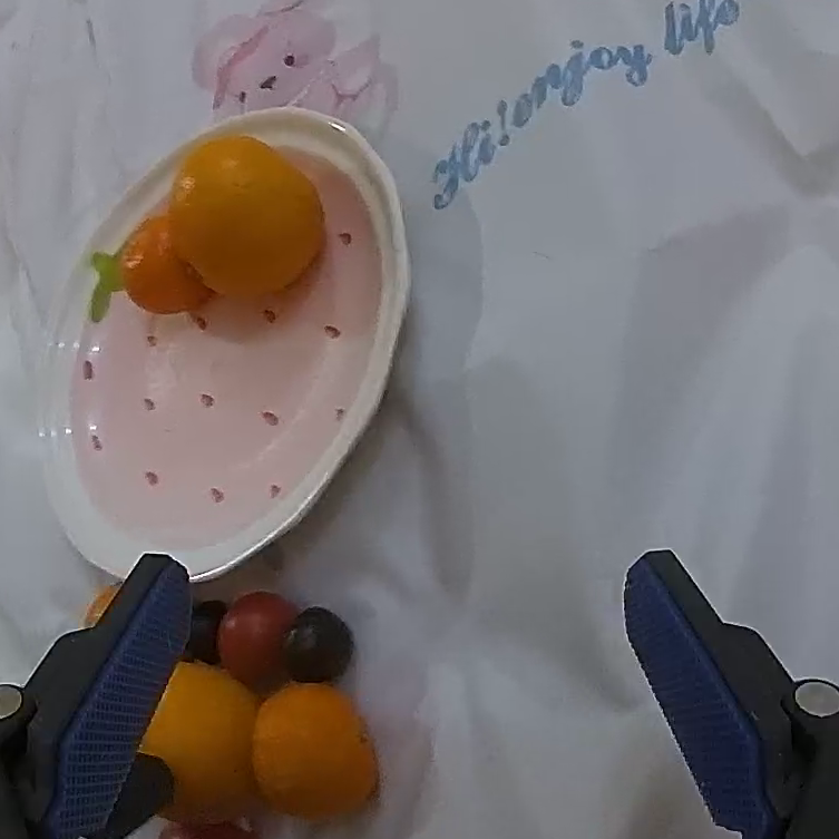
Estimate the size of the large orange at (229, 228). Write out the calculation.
Real size ≈ 5.2 cm
Endpoints: (191, 267), (293, 165)
Size in pixels = √((293 - 191)² + (267 - 165)²) = 144 px
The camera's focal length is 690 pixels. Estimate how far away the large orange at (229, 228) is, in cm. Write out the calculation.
Distance = focal length · real size / size in pixels = 690 · 5.2 / 144 = 24.9 cm
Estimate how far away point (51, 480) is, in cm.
27.2
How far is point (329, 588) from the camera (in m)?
0.221
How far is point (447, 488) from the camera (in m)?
0.205
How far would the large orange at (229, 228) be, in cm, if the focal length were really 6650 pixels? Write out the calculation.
Distance = focal length · real size / size in pixels = 6650 · 5.2 / 144 = 240.1 cm
